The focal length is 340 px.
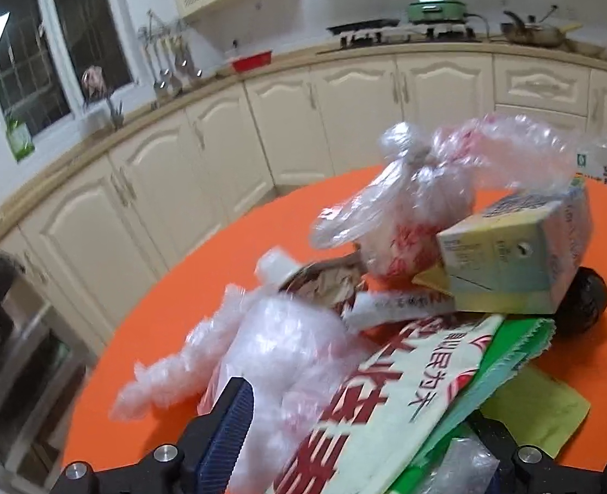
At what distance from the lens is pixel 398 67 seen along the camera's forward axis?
3.988 feet

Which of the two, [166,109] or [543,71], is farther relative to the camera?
[166,109]

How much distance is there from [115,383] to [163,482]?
313mm

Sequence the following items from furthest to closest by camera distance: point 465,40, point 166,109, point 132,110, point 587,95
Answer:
point 132,110
point 166,109
point 465,40
point 587,95

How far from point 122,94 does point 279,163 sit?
108.3 cm

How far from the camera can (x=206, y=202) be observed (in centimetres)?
170.2

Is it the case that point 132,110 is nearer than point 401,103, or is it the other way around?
point 401,103

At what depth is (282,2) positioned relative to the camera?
177.3cm

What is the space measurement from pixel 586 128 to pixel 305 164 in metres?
1.336

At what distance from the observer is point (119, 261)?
4.353 ft

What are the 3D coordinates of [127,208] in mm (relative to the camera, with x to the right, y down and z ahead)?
(-749, -182, 1329)

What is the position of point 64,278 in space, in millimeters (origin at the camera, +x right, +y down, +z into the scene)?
(-934, 86, 1107)

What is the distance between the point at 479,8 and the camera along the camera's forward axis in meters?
1.236

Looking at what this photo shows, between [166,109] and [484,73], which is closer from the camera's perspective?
[484,73]

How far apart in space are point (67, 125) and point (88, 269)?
2.927 ft

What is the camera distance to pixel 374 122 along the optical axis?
142.8 centimetres

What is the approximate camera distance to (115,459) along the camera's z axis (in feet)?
0.771

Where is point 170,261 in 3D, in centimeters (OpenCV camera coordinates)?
(-63.4, 5.5, 155.9)

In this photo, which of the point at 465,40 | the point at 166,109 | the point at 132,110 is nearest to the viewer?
the point at 465,40

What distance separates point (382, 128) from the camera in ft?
4.686

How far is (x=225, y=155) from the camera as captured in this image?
176.3cm

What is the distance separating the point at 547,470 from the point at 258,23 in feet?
8.101

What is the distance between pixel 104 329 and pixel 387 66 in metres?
1.582
